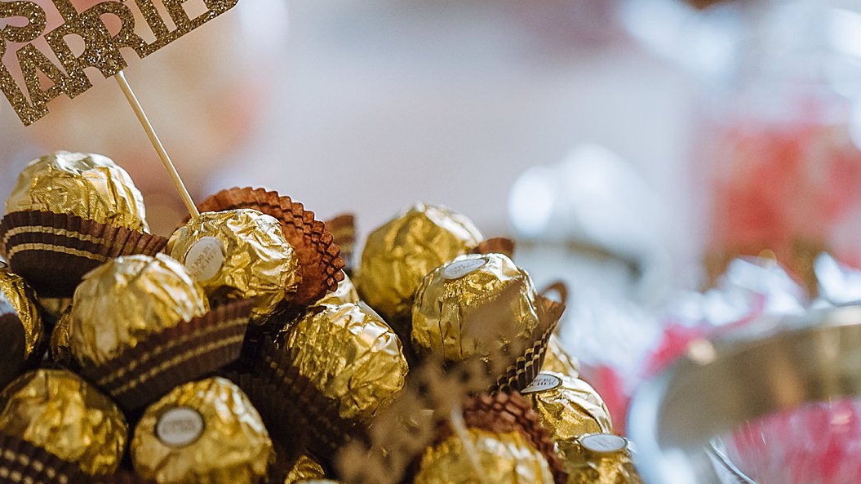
Distance, the wooden skewer stick at (x=157, y=144) to the gold glitter cake topper at (x=78, y=28)? Reply in plain English.
About 3 cm.
What depth does the camera see the gold glitter cake topper at (x=78, y=28) at? Reply in plain English.
The depth is 44 cm.
I'd like the distance from the camera to the wooden skewer stick at (x=157, y=144). Reply in plain English.
Maybe 44 cm.
